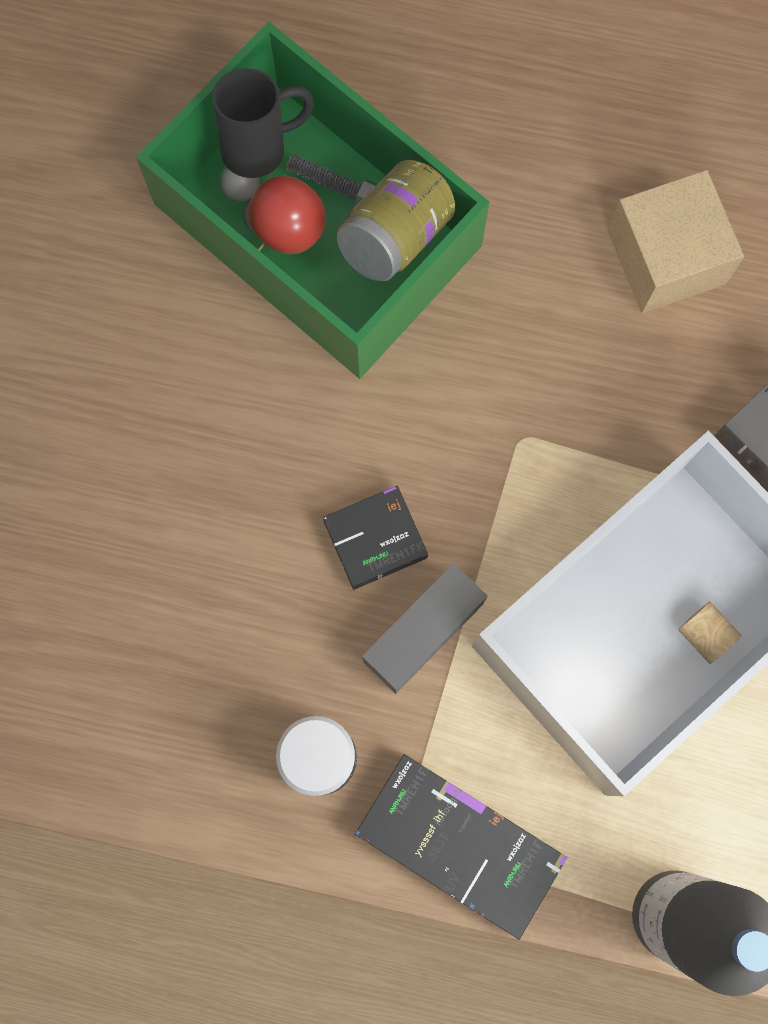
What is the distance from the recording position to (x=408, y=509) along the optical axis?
146.2cm

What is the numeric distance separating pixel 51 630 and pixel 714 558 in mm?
690

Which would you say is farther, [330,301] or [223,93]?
[330,301]

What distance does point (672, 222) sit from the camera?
146.3 cm

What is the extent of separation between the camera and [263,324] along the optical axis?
5.026 feet

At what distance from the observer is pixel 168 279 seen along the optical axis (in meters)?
1.54

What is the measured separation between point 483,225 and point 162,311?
0.36 metres

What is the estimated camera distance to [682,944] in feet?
3.87

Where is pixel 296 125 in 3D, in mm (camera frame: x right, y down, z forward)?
(-91, -403, 1485)

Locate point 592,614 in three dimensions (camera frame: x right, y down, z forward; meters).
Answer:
(0.215, 0.106, 1.467)

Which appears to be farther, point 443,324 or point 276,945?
point 276,945

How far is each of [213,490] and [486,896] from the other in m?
0.50

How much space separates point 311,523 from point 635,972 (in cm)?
115.7

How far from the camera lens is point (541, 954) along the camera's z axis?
7.439 feet

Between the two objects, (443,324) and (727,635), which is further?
(443,324)

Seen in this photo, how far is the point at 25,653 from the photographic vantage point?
146.5cm

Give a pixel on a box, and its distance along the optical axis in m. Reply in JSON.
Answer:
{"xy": [375, 537], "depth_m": 1.456}

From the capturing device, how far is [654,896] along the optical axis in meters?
1.33
